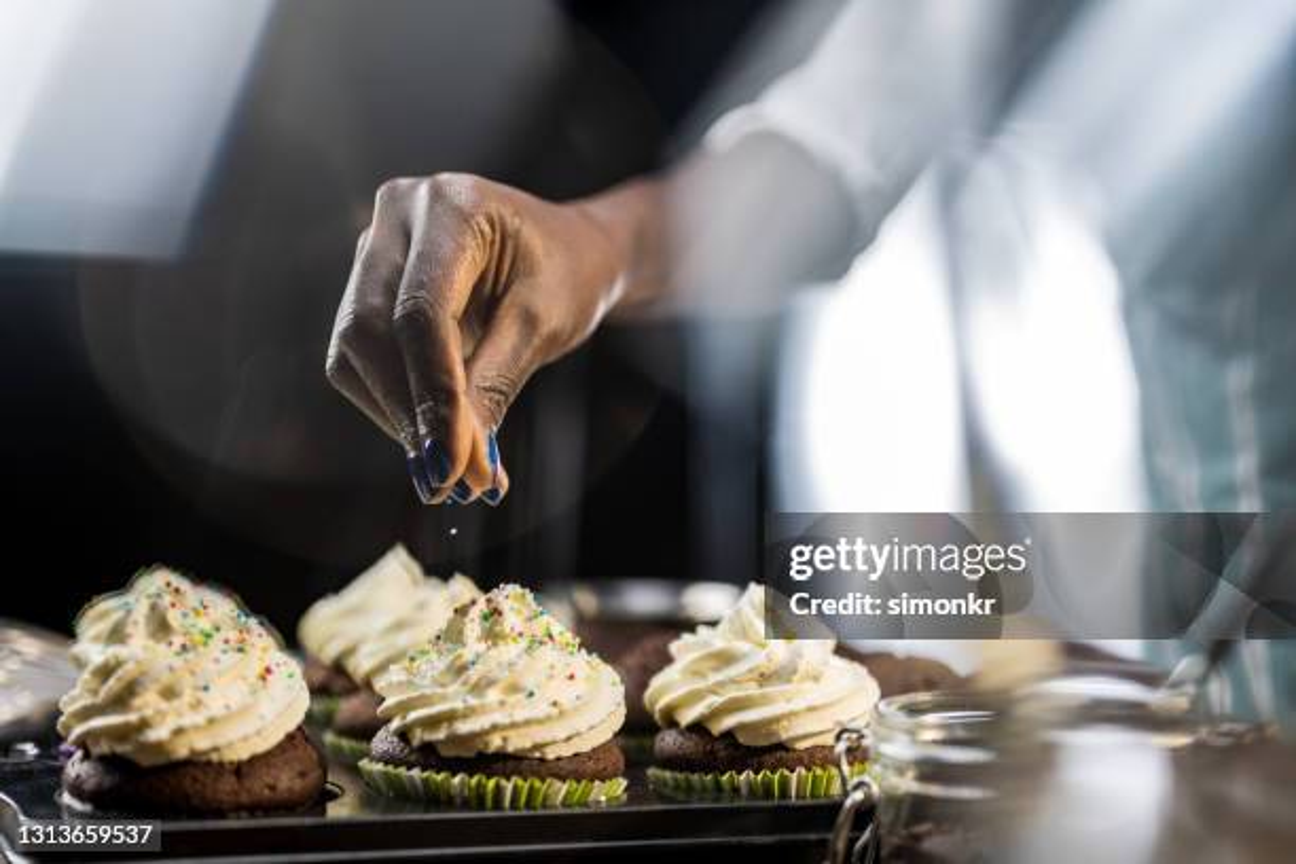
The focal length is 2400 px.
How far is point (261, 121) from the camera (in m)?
0.657
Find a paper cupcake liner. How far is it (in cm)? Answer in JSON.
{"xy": [490, 788], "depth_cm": 63.3}
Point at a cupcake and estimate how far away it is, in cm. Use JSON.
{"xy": [500, 714], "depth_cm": 64.1}
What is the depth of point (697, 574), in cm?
76.4
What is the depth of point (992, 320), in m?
0.745
